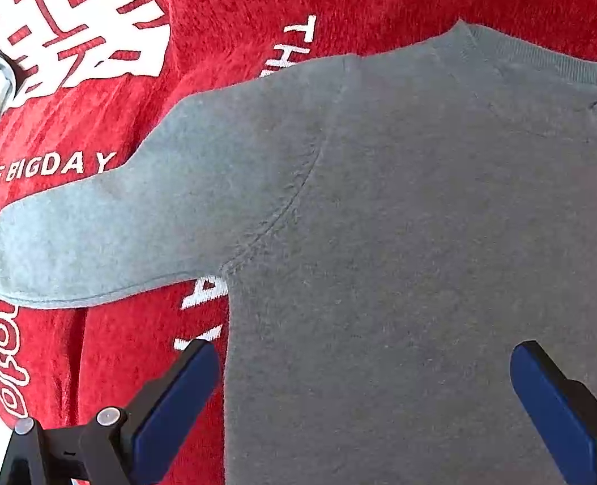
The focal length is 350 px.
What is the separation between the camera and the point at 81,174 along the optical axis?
0.308 m

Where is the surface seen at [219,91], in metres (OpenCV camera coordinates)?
(-0.066, -0.117, 0.253)

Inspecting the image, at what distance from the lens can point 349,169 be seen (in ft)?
0.657

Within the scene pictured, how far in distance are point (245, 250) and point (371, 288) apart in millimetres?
77

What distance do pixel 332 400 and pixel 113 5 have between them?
445mm

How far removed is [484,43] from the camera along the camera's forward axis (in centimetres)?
20.7

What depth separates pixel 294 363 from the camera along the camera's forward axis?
0.560ft

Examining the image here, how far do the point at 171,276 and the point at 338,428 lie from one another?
0.142m

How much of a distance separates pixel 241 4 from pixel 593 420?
0.359 m

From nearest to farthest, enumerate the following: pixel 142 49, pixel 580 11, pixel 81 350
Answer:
pixel 580 11, pixel 81 350, pixel 142 49

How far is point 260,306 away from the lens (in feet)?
0.621

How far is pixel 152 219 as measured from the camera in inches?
9.50

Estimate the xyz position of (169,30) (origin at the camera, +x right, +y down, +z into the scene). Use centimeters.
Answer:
(-15.8, -23.5, 32.7)

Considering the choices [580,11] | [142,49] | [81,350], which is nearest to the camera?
[580,11]

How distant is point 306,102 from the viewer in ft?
0.745

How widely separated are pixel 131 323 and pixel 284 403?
0.450ft

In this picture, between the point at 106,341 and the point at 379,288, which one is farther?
the point at 106,341

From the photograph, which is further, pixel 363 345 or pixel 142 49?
pixel 142 49

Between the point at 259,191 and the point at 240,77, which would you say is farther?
the point at 240,77

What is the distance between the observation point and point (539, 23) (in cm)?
18.5

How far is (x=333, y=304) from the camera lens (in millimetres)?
176

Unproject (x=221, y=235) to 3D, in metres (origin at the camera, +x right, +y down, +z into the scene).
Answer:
(-0.048, -0.004, 0.214)

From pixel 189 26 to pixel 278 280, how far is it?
0.281 meters
